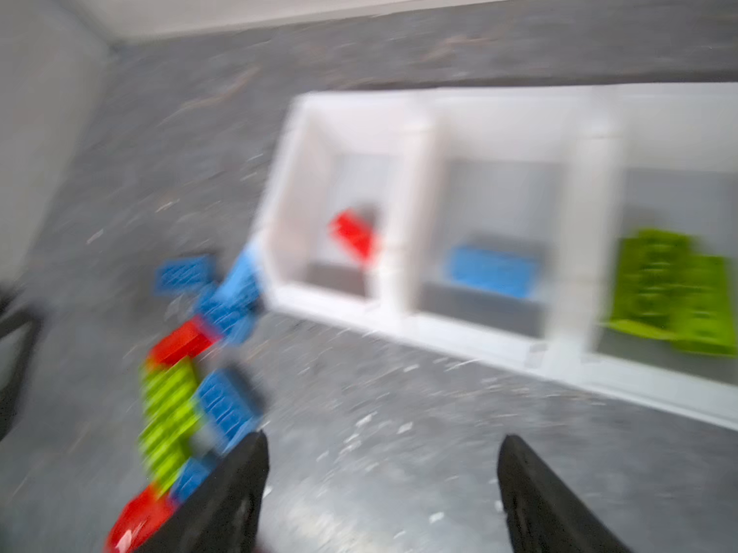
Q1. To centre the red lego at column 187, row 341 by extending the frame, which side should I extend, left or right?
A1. Left

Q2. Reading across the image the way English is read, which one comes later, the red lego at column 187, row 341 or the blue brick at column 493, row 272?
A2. The blue brick

